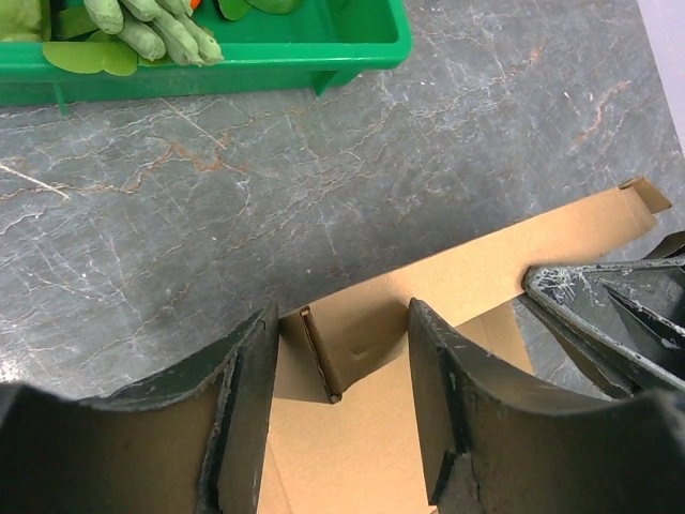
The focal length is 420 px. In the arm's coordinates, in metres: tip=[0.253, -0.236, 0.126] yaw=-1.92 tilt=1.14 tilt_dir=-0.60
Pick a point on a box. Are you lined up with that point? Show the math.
Box: at (481, 268)
Where the gripper would land if it went straight down: (342, 312)
Gap right in the picture ≈ 0.060 m
Gap up in the picture ≈ 0.020 m
Picture right, in the arm's axes = (cos(yaw), sin(yaw)) = (cos(-1.92), sin(-1.92)) = (-0.342, -0.940)
Picture up, in the arm's axes = (-sin(yaw), cos(yaw)) = (0.940, -0.342)
Move = gap right * picture right + gap up * picture up = 0.060 * (-0.342, -0.940) + 0.020 * (0.940, -0.342) = (-0.002, -0.063) m
Target = tip + move = (0.253, -0.236) + (-0.002, -0.063) = (0.251, -0.299) m
Length of the move = sqrt((-0.002)^2 + (-0.063)^2) = 0.063 m
Lined up (within 0.02 m)? 0.063 >= 0.02, so no
